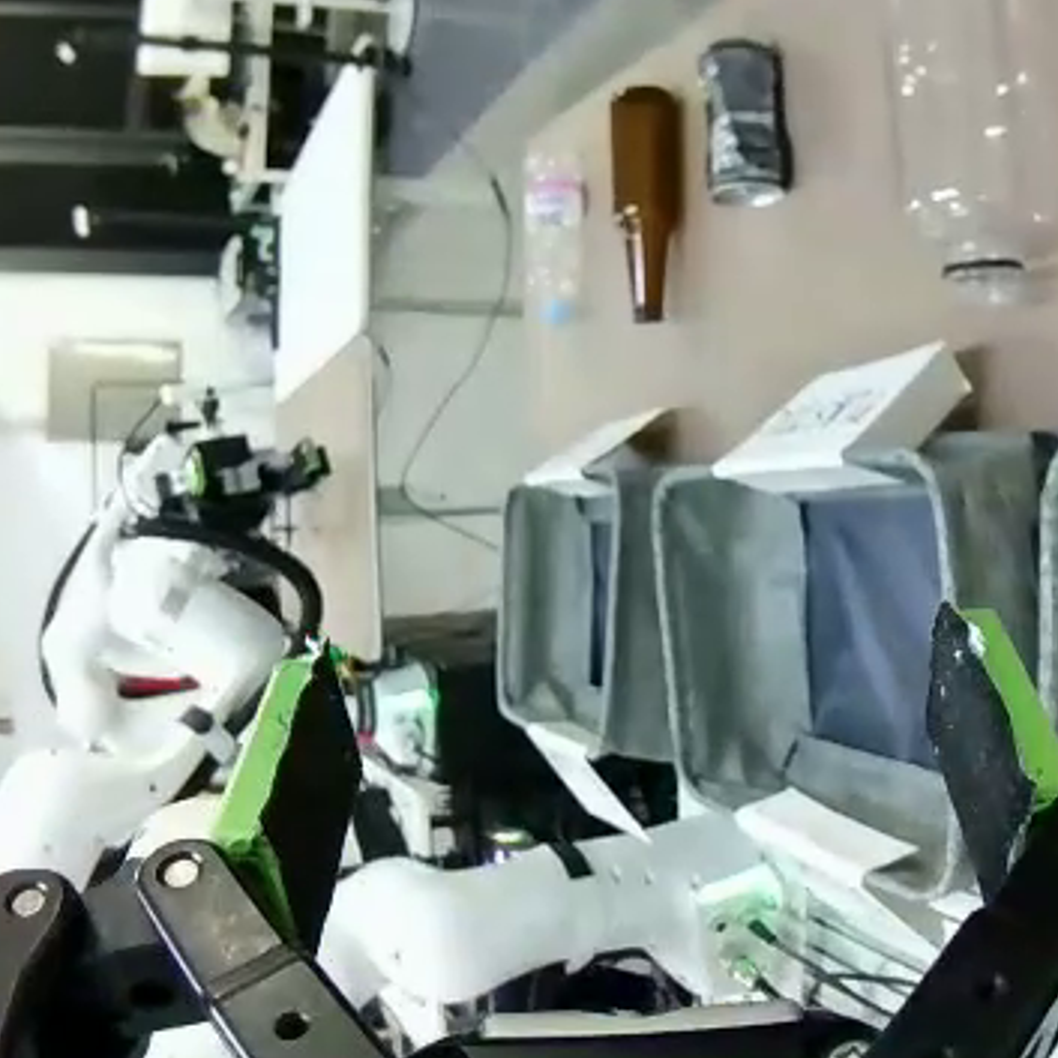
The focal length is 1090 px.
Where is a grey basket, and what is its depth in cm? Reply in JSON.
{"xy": [729, 540], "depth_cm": 71.1}
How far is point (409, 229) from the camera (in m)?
1.80
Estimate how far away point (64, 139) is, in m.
4.15
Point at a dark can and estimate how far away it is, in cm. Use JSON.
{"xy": [750, 151], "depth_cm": 72.8}
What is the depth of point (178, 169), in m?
4.30
